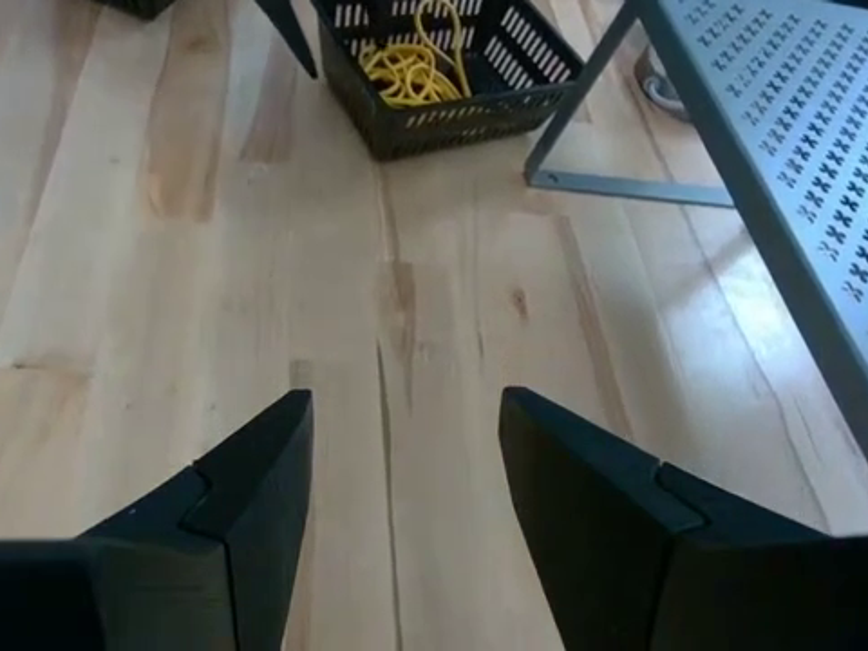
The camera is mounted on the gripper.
**Question:** I wonder which is closer to the gripper fingertips, the basket at (521,64) or the grey perforated stand at (807,78).
**Answer:** grey perforated stand

